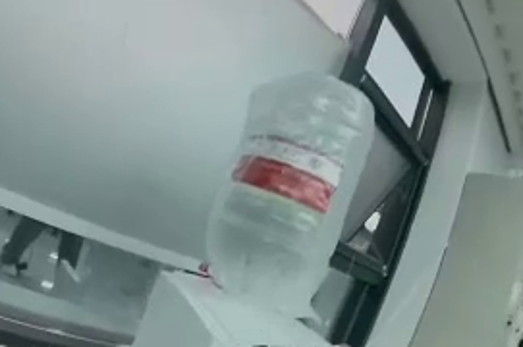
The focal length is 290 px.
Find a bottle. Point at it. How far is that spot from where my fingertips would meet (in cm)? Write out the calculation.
Where the fingertips would meet: at (289, 338), depth ≈ 11.0 cm
Bottle: at (280, 207), depth ≈ 48.1 cm
Forward = object depth - fingertip depth = 48.1 - 11.0 = 37.1 cm
Right of the fingertips ≈ 1.1 cm
Down from the fingertips ≈ -4.9 cm
Distance = √(forward² + right² + down²) = √(37.1² + 1.1² + (-4.9)²) = 37.4 cm
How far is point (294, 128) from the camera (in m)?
0.488
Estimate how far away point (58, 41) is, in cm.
66.6
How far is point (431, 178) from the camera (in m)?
1.793
